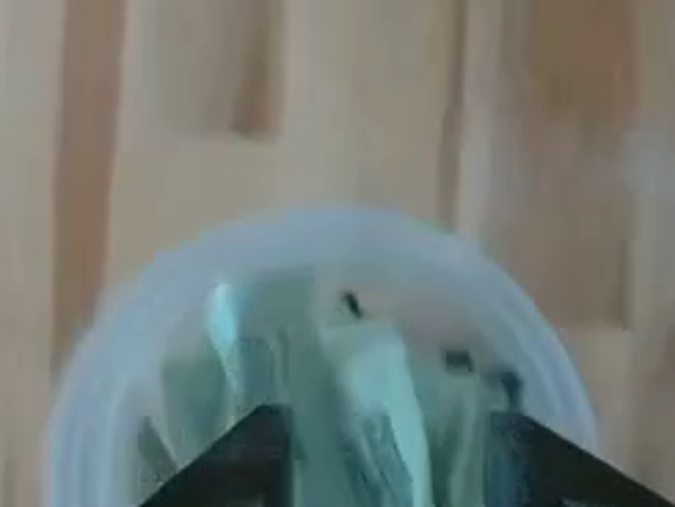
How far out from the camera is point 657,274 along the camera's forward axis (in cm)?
22.2

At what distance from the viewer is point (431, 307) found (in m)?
0.177

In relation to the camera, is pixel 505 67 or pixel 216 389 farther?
pixel 505 67

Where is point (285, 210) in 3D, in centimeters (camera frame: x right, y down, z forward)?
(-1.4, -1.1, 23.1)

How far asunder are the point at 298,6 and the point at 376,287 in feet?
0.316

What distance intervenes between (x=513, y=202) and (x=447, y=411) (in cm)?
7.3

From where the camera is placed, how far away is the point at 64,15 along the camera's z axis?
0.800 ft

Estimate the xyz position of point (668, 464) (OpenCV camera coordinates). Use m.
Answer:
(0.080, 0.051, 0.214)

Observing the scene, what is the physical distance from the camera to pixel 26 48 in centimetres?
24.3

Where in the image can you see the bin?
(320, 475)

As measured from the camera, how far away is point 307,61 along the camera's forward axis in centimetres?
23.7

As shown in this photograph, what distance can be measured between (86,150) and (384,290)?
0.334 feet

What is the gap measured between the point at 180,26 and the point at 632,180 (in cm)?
12.4

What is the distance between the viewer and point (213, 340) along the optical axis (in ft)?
0.578

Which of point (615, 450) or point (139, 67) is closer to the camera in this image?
point (615, 450)

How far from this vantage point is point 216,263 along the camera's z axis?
18.2cm

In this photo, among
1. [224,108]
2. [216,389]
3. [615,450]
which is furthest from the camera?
[224,108]

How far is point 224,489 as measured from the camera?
80 mm
